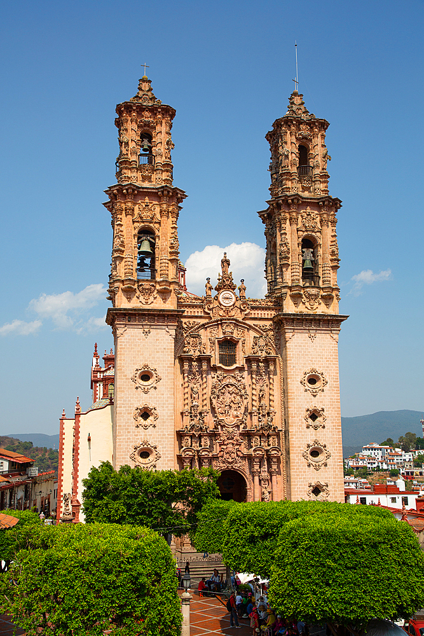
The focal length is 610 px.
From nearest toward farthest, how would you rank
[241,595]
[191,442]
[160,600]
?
[160,600], [241,595], [191,442]

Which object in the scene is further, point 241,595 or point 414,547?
point 241,595

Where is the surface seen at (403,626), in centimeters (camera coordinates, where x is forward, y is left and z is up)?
(2369, -738, -1188)

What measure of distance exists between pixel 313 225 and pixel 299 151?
589 cm

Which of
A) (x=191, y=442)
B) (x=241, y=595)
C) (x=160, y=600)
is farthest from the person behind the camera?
(x=191, y=442)

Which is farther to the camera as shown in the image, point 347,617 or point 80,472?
point 80,472

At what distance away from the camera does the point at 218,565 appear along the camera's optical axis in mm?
33062

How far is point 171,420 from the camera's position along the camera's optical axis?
114ft

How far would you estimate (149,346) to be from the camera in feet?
116

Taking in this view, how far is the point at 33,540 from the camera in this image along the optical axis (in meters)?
20.8

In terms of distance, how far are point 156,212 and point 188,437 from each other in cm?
1374

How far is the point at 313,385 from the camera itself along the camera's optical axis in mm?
37031

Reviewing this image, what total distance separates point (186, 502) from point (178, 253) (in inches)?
582

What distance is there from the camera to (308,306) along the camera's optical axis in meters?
38.1

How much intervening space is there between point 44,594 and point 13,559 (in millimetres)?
6858

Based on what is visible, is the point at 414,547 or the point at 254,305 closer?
the point at 414,547

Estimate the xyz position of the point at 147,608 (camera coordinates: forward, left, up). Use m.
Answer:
(18.30, 1.93, -8.65)

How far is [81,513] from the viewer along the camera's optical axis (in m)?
34.2

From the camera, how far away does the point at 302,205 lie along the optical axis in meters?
39.8

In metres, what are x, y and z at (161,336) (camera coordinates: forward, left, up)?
(35.62, 2.91, -1.09)

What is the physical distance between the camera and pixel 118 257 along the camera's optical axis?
3653cm

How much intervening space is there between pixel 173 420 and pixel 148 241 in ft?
35.6

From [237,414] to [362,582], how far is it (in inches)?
684
